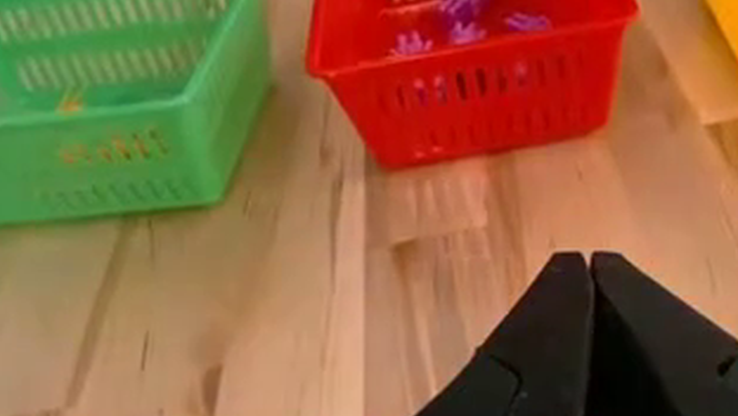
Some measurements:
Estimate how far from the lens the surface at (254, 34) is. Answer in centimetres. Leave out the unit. 33.1
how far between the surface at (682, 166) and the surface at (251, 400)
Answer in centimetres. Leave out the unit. 16.2
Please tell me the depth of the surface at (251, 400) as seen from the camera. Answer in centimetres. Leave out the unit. 23.8
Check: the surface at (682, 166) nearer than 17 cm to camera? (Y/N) N
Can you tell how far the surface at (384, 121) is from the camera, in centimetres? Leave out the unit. 27.4
